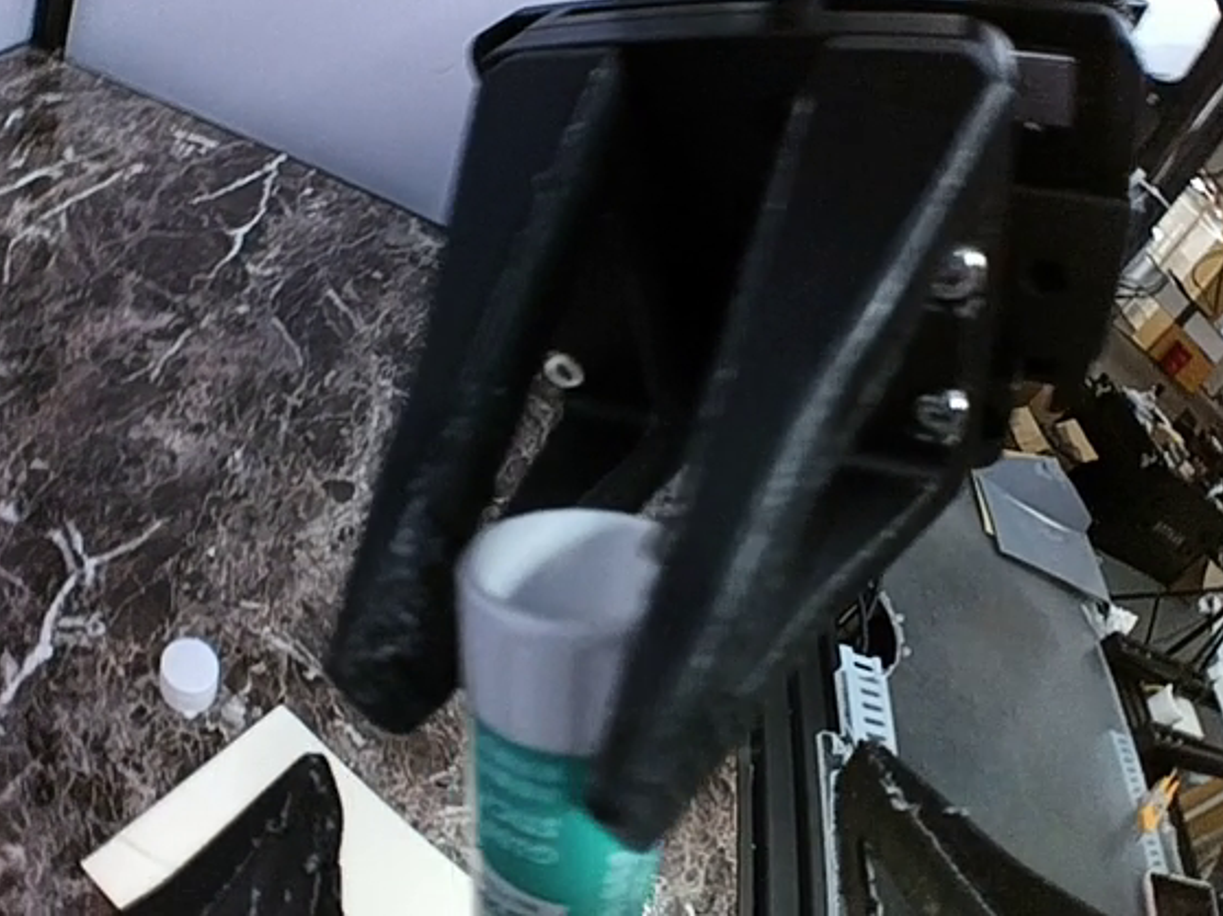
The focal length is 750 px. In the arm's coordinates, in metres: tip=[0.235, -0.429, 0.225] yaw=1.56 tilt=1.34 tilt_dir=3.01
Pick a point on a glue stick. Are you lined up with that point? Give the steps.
Glue stick: pixel (557, 581)
Going straight down, the gripper lands at: (593, 791)
Gap right in the picture ≈ -0.025 m
Gap up in the picture ≈ 0.002 m
Picture right, in the arm's axes = (cos(yaw), sin(yaw)) = (cos(1.56), sin(1.56)) = (0.011, 1.000)
Picture up, in the arm's axes = (-sin(yaw), cos(yaw)) = (-1.000, 0.011)
Move = gap right × picture right + gap up × picture up = -0.025 × (0.011, 1.000) + 0.002 × (-1.000, 0.011) = (-0.002, -0.025) m
Target = tip + move = (0.235, -0.429) + (-0.002, -0.025) = (0.233, -0.454) m
Distance to move = √((-0.002)² + (-0.025)²) = 0.025 m
Lined up (within 0.02 m)? 0.025 ≥ 0.02, so no
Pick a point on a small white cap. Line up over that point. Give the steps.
Small white cap: pixel (187, 662)
Going straight down, the gripper lands at: (593, 791)
Gap right in the picture ≈ -0.075 m
Gap up in the picture ≈ 0.090 m
Picture right, in the arm's axes = (cos(yaw), sin(yaw)) = (cos(1.56), sin(1.56)) = (0.011, 1.000)
Picture up, in the arm's axes = (-sin(yaw), cos(yaw)) = (-1.000, 0.011)
Move = gap right × picture right + gap up × picture up = -0.075 × (0.011, 1.000) + 0.090 × (-1.000, 0.011) = (-0.091, -0.074) m
Target = tip + move = (0.235, -0.429) + (-0.091, -0.074) = (0.144, -0.503) m
Distance to move = √((-0.091)² + (-0.074)²) = 0.117 m
Lined up before moving (within 0.02 m)? 0.117 ≥ 0.02, so no
